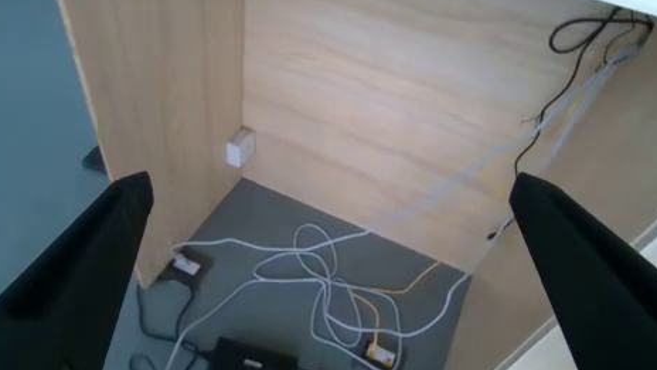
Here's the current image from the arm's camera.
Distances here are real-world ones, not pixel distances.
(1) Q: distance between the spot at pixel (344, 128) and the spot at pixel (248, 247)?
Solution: 16 in.
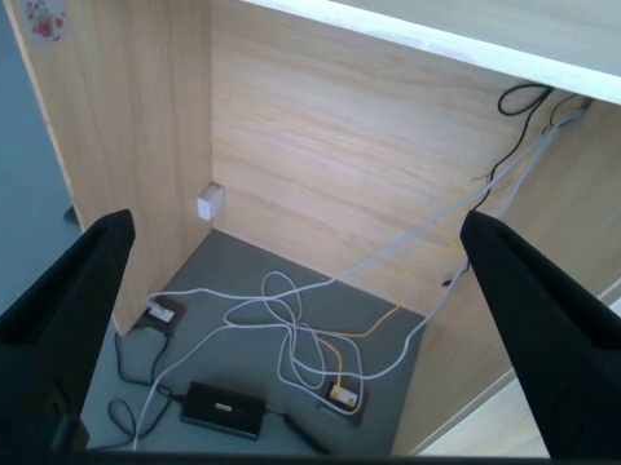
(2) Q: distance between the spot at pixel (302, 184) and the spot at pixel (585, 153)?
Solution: 24 in.
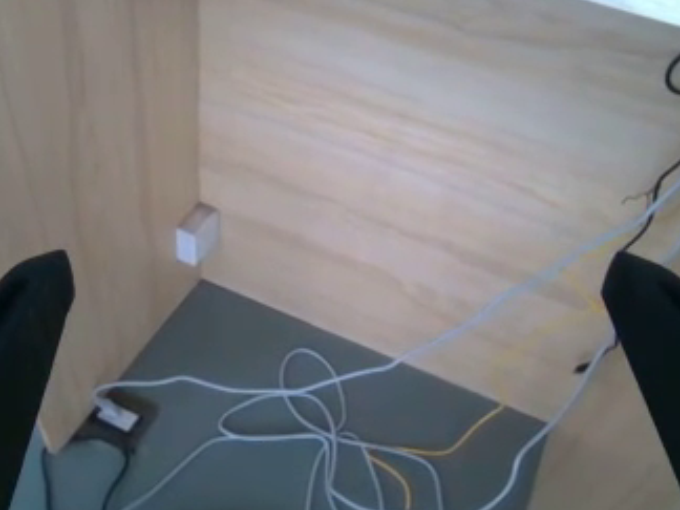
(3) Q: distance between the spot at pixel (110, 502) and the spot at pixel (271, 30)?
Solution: 30 in.
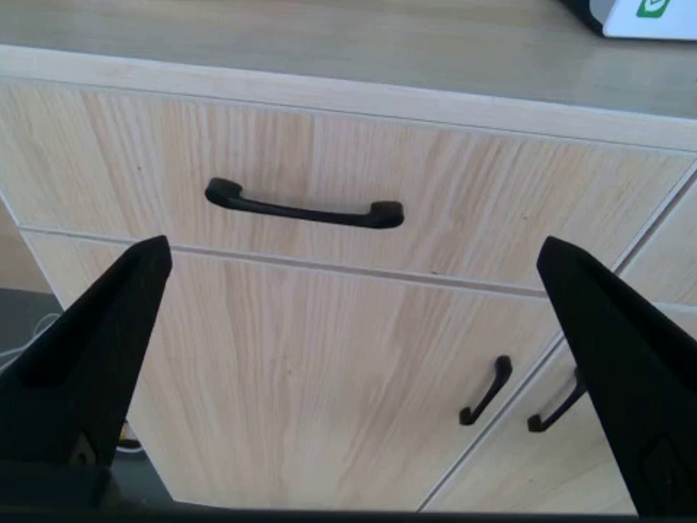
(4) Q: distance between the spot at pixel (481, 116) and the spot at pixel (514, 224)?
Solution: 3 in.
